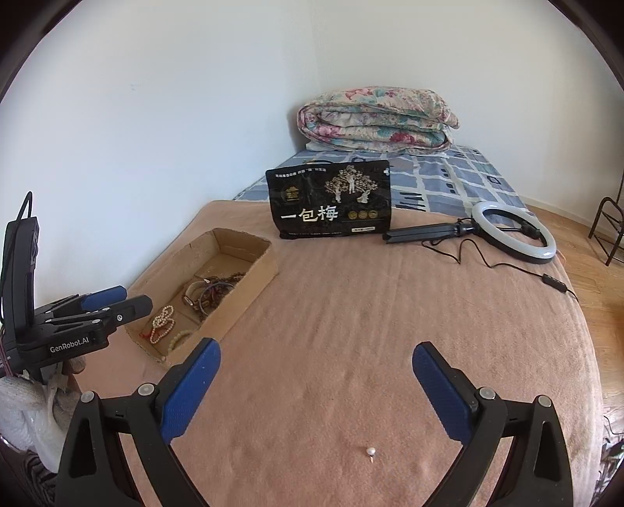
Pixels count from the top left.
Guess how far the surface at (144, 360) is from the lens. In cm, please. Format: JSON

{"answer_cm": 30.5}

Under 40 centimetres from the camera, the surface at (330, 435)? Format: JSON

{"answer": true}

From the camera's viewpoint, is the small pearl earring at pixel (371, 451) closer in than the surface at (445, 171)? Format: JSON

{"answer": true}

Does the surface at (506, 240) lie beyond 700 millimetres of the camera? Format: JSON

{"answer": false}

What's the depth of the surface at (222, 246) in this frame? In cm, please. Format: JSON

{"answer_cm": 47.6}

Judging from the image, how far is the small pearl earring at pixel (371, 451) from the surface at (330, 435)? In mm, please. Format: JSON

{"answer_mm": 48}

